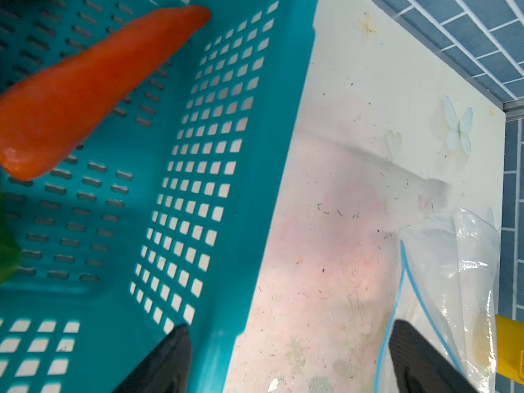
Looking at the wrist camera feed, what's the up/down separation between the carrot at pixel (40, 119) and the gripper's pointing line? Up 0.059 m.
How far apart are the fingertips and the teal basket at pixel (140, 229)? 0.134 m.
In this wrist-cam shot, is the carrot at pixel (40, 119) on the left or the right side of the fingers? Left.
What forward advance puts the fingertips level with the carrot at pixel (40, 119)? 0.062 m.
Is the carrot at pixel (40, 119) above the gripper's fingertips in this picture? Yes.
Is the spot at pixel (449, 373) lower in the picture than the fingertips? Yes.
